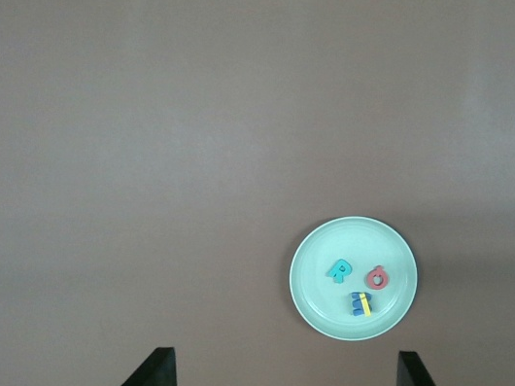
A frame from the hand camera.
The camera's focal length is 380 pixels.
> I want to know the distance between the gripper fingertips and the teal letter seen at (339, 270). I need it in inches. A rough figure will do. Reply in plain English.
Around 17in, I'd say.
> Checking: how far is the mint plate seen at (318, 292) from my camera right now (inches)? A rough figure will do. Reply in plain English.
Maybe 24in.
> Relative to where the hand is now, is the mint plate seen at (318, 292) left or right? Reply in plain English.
right
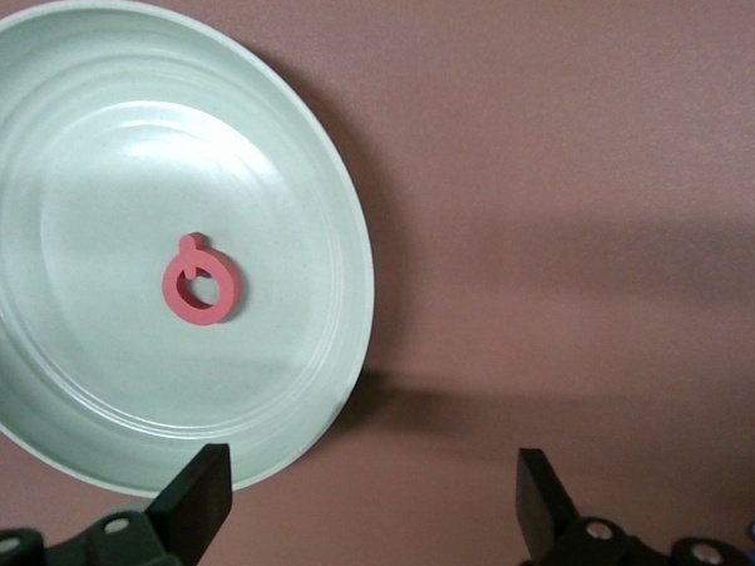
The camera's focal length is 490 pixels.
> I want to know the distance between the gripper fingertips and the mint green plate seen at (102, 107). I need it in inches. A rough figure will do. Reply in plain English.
Around 7in, I'd say.
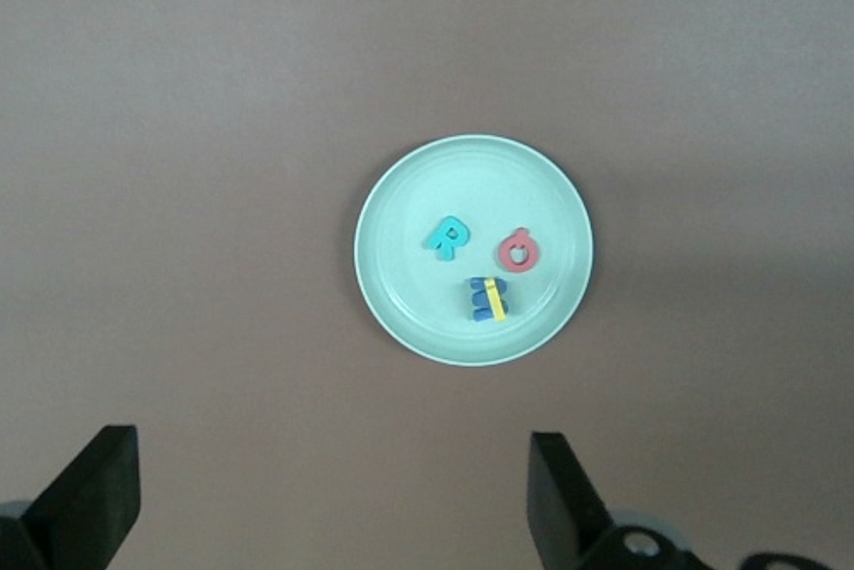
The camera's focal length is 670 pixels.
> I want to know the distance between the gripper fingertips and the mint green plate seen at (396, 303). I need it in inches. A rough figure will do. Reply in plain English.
Around 17in, I'd say.
